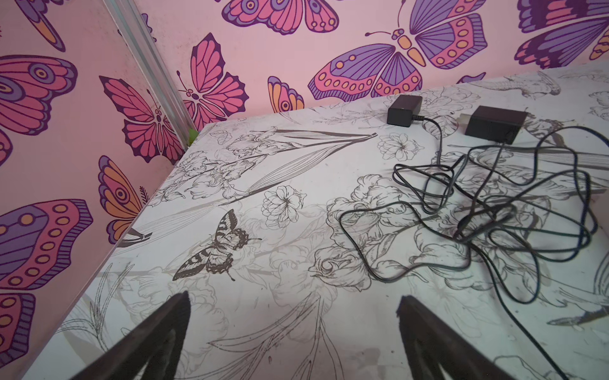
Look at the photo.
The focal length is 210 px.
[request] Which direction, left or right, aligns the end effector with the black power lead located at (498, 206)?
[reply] Right
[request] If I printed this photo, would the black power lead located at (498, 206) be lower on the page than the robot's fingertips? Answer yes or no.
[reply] No
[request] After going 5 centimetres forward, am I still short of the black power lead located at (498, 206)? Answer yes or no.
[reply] Yes
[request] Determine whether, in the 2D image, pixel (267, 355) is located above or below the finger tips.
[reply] Below
